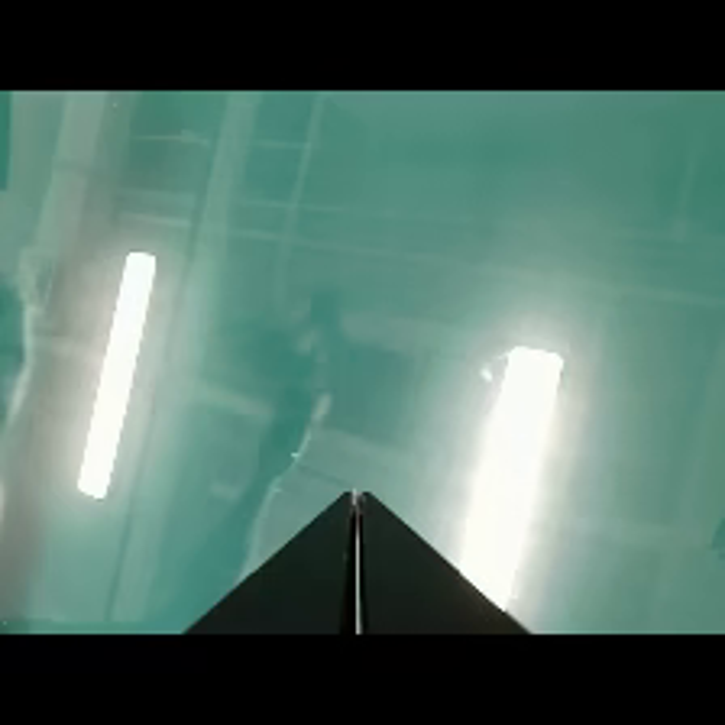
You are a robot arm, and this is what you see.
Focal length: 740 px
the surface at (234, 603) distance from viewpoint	113 mm
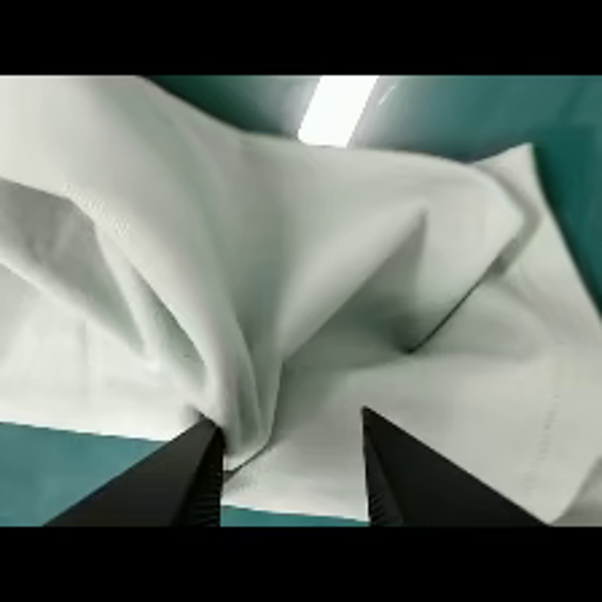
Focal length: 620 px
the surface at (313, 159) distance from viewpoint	199 mm
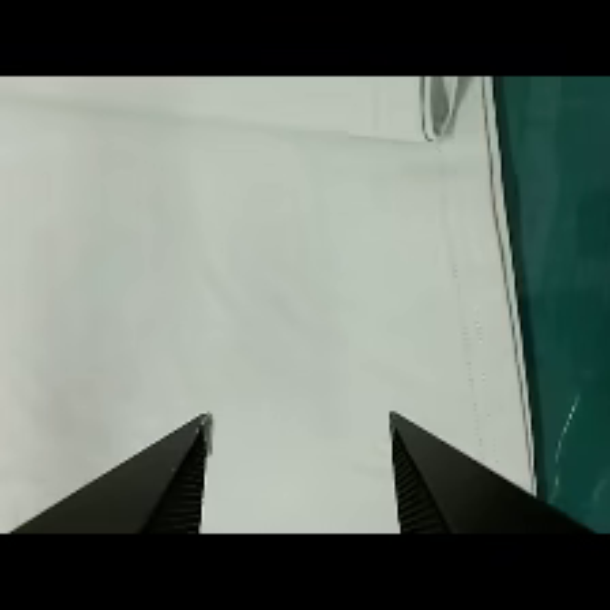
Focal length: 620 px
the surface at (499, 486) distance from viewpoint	122 mm
